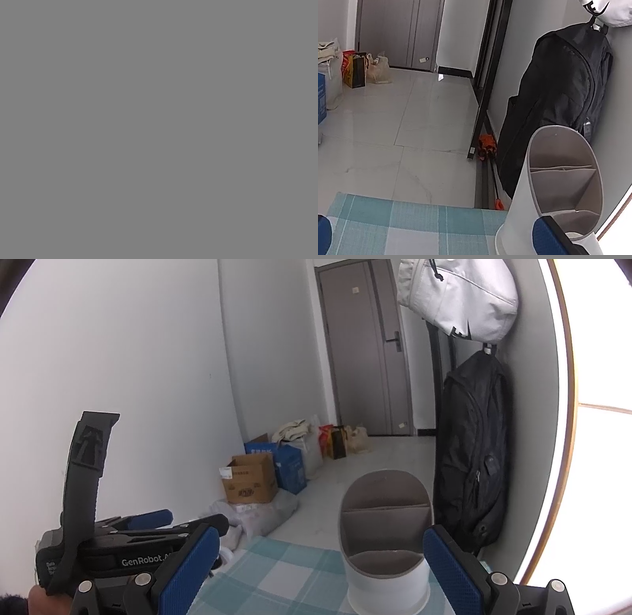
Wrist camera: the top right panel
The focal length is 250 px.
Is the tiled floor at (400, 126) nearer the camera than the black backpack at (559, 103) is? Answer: No
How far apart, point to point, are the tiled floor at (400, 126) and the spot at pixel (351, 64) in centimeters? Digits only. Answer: 74
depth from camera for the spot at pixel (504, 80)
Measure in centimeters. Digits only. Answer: 138
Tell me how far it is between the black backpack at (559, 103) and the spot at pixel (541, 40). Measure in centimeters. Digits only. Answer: 20
